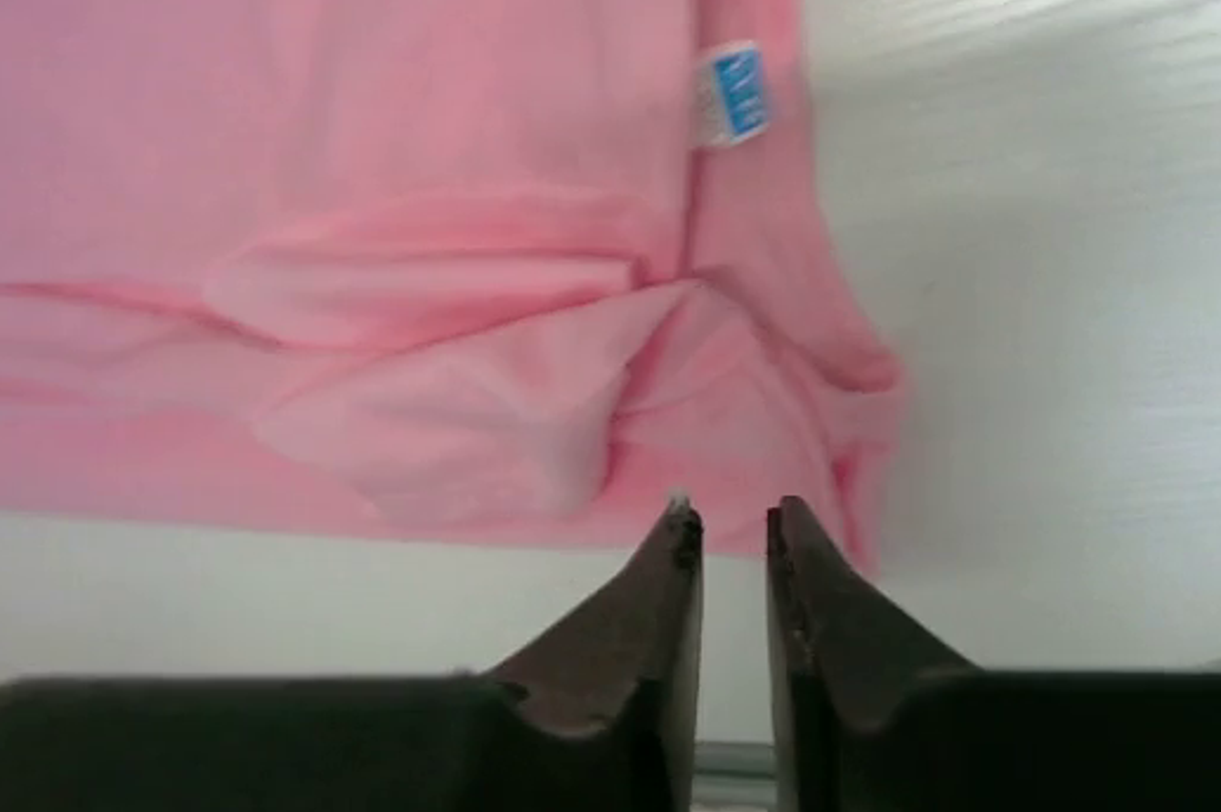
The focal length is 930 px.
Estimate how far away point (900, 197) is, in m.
0.239
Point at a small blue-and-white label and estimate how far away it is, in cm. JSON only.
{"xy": [730, 93], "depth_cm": 24.2}
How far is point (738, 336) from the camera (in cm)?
24.8
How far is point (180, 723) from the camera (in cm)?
3.4
